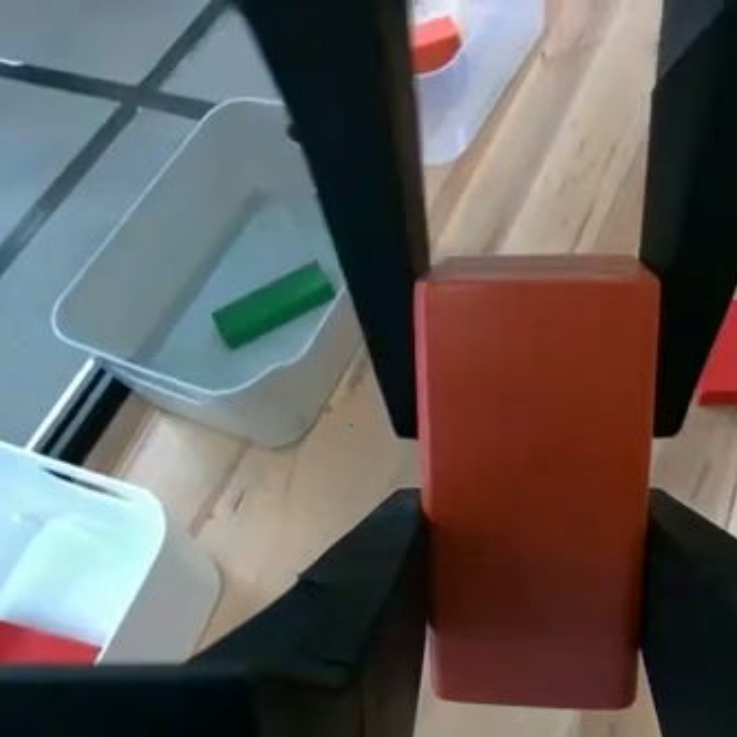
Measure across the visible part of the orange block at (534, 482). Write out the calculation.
Physical size ≈ 2.8 cm
Edge pixels: (422, 482), (647, 482)
Size in pixels = 647 - 422 = 225 px
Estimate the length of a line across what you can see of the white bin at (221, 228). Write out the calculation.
Physical size ≈ 15.7 cm
Edge pixels: (142, 198), (347, 363)
Size in pixels = √((347 - 142)² + (363 - 198)²) = 263 px
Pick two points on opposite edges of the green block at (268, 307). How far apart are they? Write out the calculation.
Physical size ≈ 7.3 cm
Edge pixels: (222, 332), (325, 278)
Size in pixels = √((325 - 222)² + (332 - 278)²) = 116 px
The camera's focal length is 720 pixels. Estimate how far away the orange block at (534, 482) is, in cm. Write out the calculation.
Distance = focal length · physical size / size in pixels = 720 · 2.8 / 225 = 9.0 cm
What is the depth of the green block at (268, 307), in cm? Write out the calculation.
Distance = focal length · physical size / size in pixels = 720 · 7.3 / 116 = 45.3 cm
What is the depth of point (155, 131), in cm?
195.7
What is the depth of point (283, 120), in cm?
45.4
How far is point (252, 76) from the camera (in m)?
2.022
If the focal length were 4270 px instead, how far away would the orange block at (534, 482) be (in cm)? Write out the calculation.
Distance = focal length · physical size / size in pixels = 4270 · 2.8 / 225 = 53.1 cm
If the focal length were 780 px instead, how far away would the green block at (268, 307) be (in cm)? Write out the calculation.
Distance = focal length · physical size / size in pixels = 780 · 7.3 / 116 = 49.1 cm
